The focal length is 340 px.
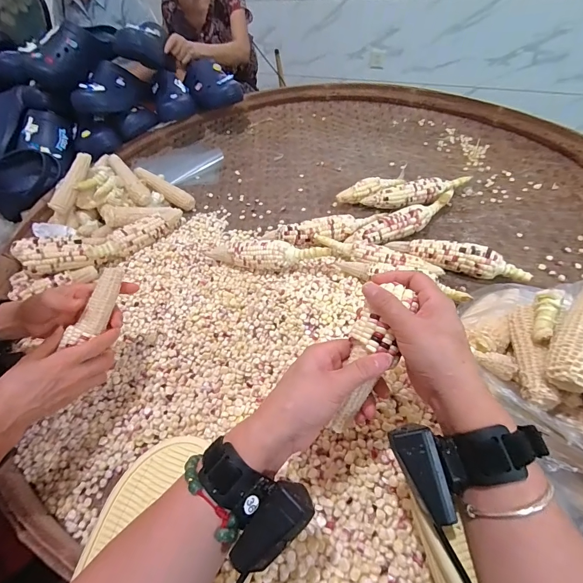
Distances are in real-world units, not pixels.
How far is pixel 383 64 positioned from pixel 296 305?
7.255 feet

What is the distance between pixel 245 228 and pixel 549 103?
209.0 centimetres

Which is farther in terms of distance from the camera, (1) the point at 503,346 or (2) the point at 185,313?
(2) the point at 185,313

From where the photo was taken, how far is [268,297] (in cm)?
56.0

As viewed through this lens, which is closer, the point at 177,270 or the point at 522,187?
the point at 177,270

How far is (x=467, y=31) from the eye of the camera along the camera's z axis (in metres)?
1.809

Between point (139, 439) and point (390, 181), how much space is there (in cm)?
67.1

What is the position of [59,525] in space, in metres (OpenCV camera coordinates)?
(-0.268, 0.270, 0.390)

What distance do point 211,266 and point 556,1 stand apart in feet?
6.917

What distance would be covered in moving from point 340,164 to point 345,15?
176.3cm

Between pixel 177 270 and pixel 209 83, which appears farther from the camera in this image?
pixel 209 83

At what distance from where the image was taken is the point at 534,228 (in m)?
0.649

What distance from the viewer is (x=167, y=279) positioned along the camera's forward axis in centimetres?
62.8

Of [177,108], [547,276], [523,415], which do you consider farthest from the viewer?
[177,108]

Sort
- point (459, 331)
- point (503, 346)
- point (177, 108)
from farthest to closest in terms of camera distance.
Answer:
point (177, 108) → point (503, 346) → point (459, 331)

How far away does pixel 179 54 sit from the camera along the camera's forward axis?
1.002 meters

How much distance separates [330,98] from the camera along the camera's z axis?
3.557 ft

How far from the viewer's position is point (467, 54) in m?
1.875

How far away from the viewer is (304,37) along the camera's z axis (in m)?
2.175

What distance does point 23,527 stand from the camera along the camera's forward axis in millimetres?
359

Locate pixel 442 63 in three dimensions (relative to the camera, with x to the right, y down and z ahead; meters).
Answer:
(0.871, -1.320, 1.959)

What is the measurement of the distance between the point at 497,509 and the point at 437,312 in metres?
0.149

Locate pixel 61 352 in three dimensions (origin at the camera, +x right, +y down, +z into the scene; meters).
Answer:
(-0.260, 0.068, 0.382)
